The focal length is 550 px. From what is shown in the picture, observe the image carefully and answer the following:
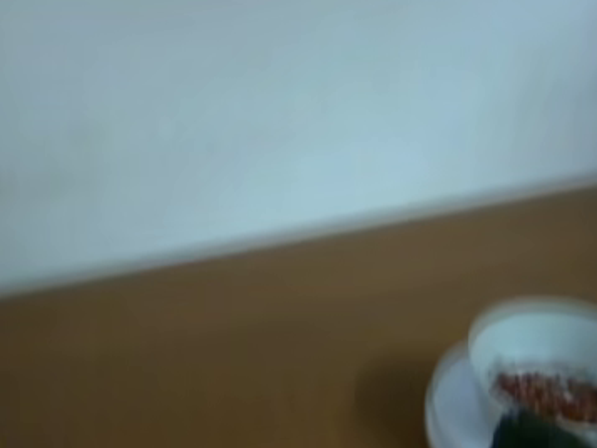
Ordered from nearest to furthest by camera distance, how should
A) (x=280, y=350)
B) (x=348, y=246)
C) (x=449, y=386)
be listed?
(x=449, y=386)
(x=280, y=350)
(x=348, y=246)

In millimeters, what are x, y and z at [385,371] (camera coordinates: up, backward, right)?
(-127, -472, 74)

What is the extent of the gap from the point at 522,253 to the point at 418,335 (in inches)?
7.69

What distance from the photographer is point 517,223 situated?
690mm

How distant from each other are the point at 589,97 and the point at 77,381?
0.699m

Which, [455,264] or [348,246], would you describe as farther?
[348,246]

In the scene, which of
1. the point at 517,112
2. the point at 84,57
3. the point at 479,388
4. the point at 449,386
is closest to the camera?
the point at 479,388

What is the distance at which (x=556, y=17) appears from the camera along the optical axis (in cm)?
67.3

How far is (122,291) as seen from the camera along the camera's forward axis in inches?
23.62

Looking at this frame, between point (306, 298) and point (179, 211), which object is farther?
point (179, 211)

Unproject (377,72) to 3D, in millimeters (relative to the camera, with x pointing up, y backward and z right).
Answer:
(174, -643, 89)

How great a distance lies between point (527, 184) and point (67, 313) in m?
0.615

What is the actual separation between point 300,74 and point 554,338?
376 millimetres

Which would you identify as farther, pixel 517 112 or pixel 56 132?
pixel 517 112

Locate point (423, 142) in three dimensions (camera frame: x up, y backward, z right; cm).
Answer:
(10.1, -69.8, 15.4)

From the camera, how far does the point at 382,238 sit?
2.227ft

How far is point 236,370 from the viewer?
48.2 cm

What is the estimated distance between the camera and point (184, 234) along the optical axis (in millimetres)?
665

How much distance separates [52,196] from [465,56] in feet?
1.667

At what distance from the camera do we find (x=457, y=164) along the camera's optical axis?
2.377ft

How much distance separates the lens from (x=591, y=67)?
716mm

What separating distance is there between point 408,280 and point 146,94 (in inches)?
13.66

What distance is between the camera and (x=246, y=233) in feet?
2.251
